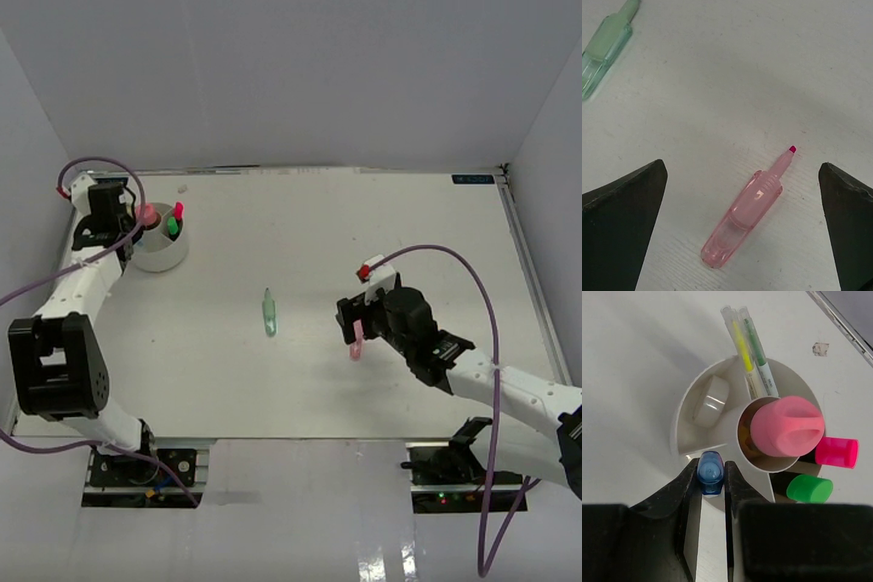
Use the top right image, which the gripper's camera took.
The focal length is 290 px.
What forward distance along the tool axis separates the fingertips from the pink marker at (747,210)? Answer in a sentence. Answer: The fingertips would draw even with the pink marker at (747,210) after a forward move of 0.017m.
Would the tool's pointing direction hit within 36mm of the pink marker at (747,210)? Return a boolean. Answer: false
